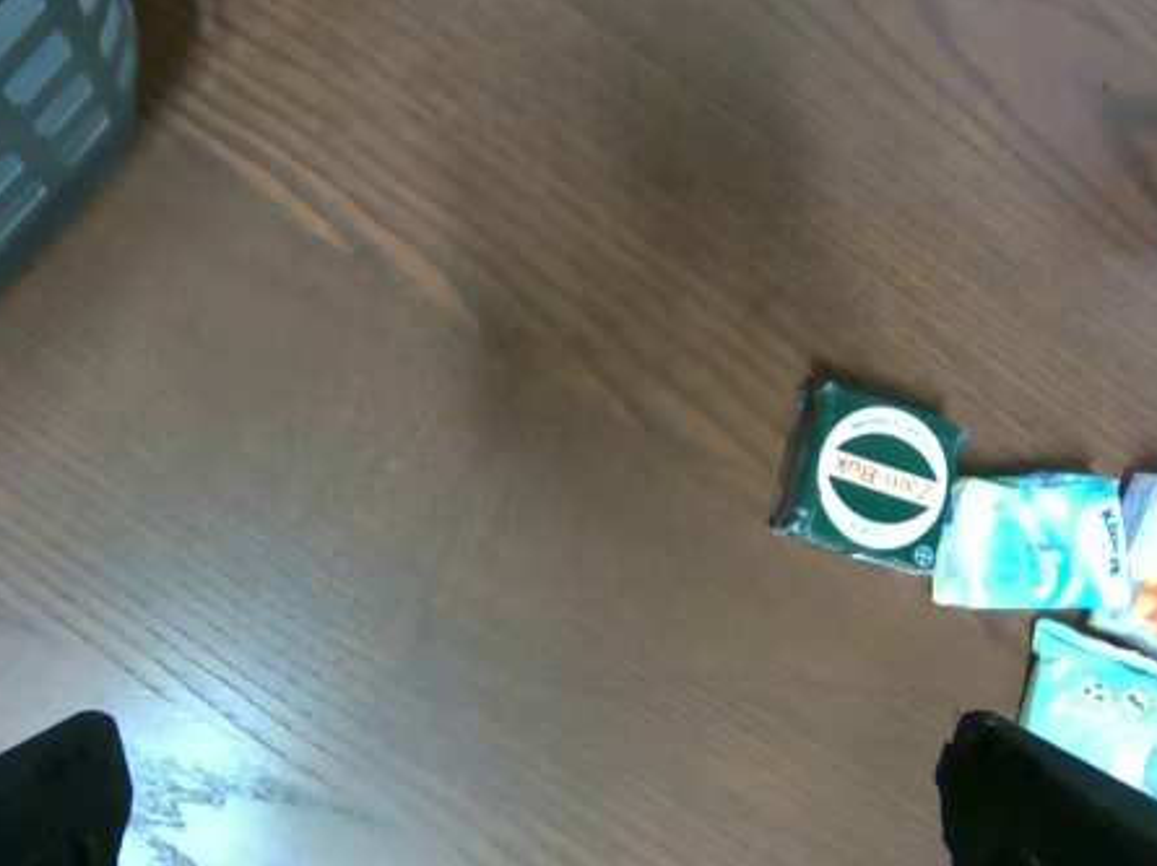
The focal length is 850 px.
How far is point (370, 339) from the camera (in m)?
0.33
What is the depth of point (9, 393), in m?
0.31
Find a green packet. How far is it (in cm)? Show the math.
Pixel: (874, 451)
Edges: (786, 456), (945, 496)
Apparent size = √((945 − 786)² + (496 − 456)²) = 164 px
True size ≈ 6.4 cm
Depth = focal length × true size ÷ apparent size = 850 × 6.4 ÷ 164 = 33.2 cm
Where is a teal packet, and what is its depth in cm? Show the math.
Pixel: (1030, 555)
Edges: (942, 540), (1124, 540)
Apparent size = 1124 − 942 = 182 px
True size ≈ 7.5 cm
Depth = focal length × true size ÷ apparent size = 850 × 7.5 ÷ 182 = 35.0 cm
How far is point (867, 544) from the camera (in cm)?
33.0
